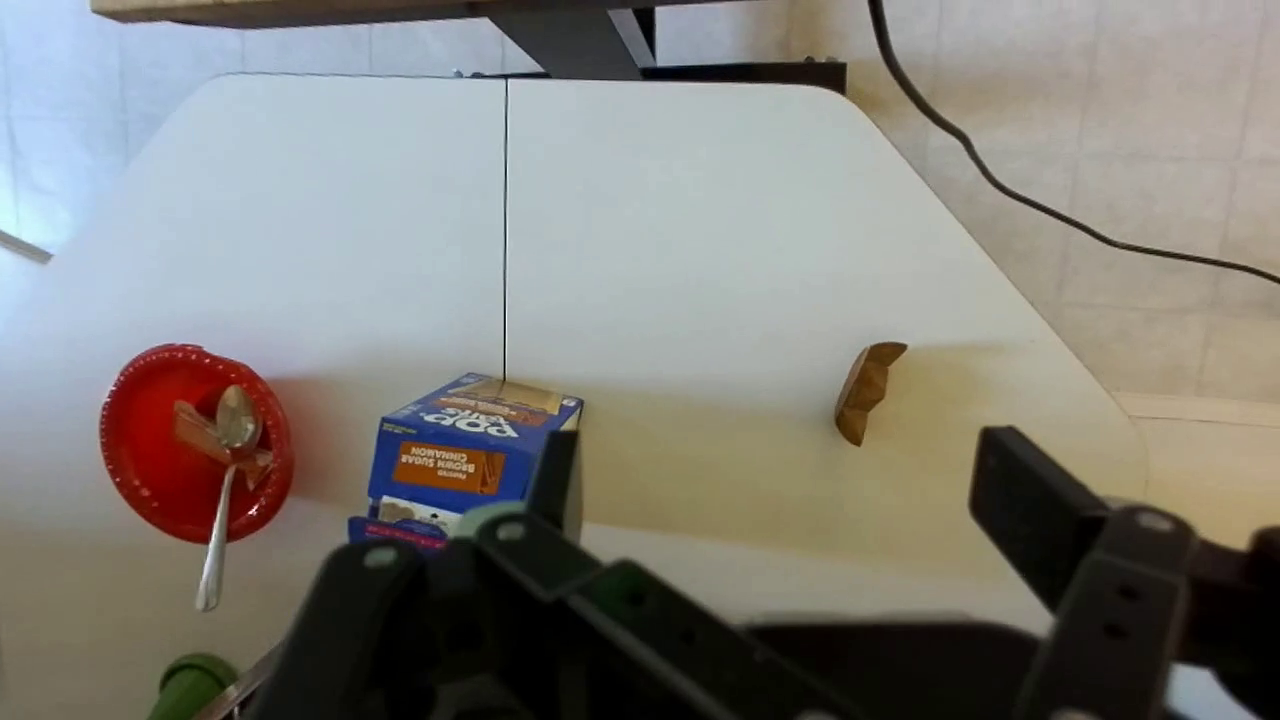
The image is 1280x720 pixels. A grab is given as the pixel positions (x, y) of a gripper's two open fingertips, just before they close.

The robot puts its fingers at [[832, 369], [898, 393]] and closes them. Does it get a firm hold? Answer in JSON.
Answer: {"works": true}

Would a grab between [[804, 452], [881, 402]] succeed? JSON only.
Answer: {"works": false, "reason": "finger_hits_object"}

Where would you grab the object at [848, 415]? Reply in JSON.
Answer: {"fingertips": [[834, 370], [893, 399]]}

